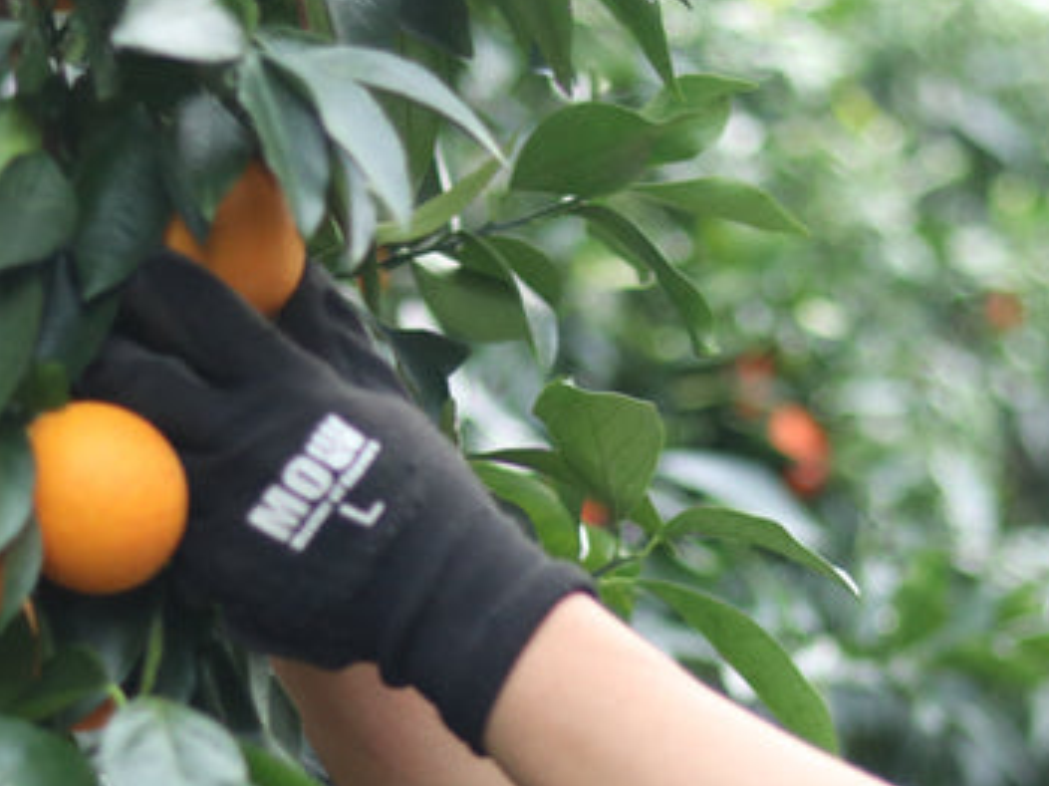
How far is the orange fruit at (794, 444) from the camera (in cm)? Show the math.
Edges: (780, 404), (822, 491)
Physical span ≈ 12.2 cm
Span in pixels = √((822 − 780)² + (491 − 404)²) = 97 px
Focal length ≈ 2360 px
Depth = focal length × physical span ÷ span in pixels = 2360 × 12.2 ÷ 97 = 296.8 cm
